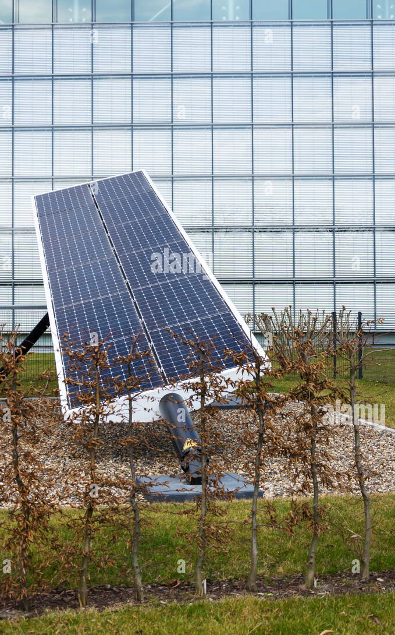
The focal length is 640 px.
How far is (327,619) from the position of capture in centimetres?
642

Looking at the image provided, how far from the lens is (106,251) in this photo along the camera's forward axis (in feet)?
46.8

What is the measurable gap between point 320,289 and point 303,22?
12.8 metres

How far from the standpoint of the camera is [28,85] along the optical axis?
30038 millimetres

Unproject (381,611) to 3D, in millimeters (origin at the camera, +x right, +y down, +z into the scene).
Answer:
(1848, 2956, 6611)

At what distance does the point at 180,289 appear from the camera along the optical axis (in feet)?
40.6

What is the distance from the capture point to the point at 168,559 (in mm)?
7839

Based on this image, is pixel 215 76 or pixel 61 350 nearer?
pixel 61 350

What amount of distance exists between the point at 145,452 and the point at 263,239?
64.2 feet

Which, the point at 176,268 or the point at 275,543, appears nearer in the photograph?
the point at 275,543

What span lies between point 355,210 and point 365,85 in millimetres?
5984

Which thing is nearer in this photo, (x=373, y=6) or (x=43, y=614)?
(x=43, y=614)

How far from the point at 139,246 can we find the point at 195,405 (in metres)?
3.69

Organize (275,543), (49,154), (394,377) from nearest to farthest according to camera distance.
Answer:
(275,543), (394,377), (49,154)

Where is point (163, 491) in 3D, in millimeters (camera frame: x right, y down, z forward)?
(-490, 2514, 9344)

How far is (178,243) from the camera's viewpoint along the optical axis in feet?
44.4

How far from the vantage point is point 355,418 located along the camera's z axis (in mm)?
7543

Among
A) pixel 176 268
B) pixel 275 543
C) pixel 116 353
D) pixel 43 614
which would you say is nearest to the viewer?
pixel 43 614

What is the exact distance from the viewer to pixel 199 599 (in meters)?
6.93

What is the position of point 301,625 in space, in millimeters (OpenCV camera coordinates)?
(995, 2948, 6281)

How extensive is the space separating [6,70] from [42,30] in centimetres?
260

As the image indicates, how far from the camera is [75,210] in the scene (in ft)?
55.3

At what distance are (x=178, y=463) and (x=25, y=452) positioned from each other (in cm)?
513
